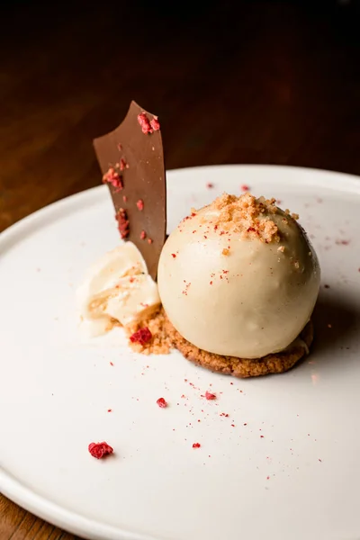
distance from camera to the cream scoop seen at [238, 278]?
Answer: 416mm
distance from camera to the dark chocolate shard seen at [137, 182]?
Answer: 472mm
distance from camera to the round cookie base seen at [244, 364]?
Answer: 434mm
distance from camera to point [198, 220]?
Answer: 436mm
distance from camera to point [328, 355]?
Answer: 439mm
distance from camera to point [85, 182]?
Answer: 585mm
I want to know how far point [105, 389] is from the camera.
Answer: 427mm
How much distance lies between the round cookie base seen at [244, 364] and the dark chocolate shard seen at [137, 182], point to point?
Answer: 95mm
